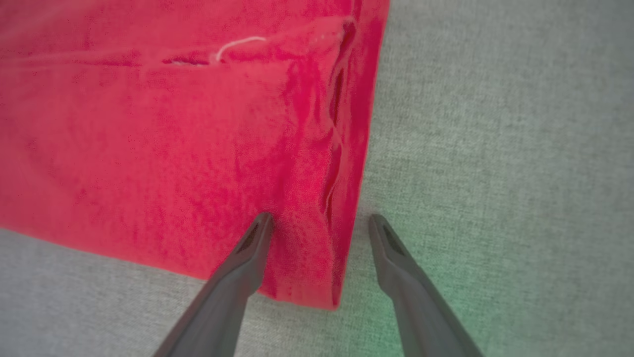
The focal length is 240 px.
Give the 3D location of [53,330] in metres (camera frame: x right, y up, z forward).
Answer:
(-0.137, -0.080, 0.118)

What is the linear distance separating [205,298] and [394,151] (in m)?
0.084

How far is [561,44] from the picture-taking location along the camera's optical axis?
0.094 m

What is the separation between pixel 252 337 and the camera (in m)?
0.108

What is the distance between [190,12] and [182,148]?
0.206 feet

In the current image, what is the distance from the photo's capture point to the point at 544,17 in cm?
9.5

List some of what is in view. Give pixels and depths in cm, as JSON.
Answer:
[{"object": "red cloth", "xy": [148, 148], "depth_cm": 10.8}]

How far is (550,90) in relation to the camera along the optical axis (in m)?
0.094

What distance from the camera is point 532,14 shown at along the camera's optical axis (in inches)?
3.76

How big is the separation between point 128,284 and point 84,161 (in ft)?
0.202

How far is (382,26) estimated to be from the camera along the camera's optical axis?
10.1cm

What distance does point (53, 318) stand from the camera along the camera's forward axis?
4.64 inches

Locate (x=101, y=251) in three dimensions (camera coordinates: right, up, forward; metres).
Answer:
(-0.101, -0.035, 0.112)

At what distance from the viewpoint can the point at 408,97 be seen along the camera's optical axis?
10.0cm

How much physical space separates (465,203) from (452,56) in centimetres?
6.1
